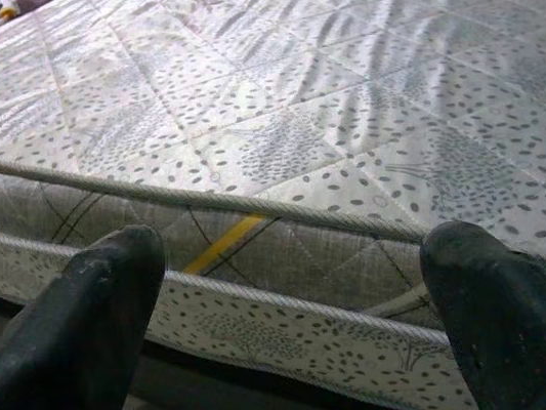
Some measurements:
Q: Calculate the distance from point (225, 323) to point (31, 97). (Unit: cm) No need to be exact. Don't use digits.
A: thirty-five centimetres
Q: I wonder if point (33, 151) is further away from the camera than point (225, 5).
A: no
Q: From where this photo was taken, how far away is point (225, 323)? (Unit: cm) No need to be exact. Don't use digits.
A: thirty-seven centimetres
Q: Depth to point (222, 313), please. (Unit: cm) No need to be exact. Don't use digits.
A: thirty-six centimetres
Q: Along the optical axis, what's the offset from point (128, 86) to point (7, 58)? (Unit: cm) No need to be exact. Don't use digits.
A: twelve centimetres
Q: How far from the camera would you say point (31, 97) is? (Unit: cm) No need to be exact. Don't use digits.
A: forty-eight centimetres
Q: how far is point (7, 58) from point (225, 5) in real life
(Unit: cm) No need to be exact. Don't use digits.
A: thirty-three centimetres
